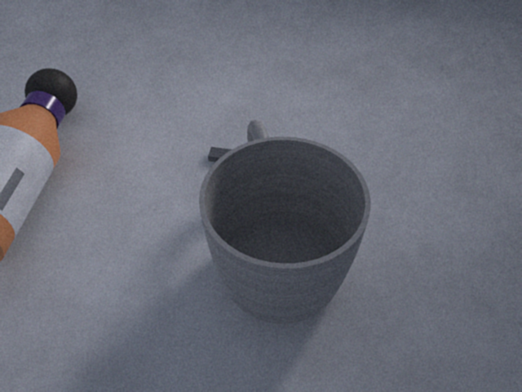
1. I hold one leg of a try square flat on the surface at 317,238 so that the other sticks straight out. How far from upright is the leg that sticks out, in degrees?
about 0 deg
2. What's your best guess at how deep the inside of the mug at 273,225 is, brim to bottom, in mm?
about 66 millimeters
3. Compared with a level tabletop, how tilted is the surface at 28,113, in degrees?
about 34 deg
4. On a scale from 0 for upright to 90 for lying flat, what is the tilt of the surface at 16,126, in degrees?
about 69 deg
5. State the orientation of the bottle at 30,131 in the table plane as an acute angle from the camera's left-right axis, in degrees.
about 81 deg
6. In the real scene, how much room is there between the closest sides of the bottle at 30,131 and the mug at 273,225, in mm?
about 126 millimeters
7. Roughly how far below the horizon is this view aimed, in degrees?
about 50 deg
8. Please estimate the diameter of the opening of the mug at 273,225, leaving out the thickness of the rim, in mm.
about 86 millimeters
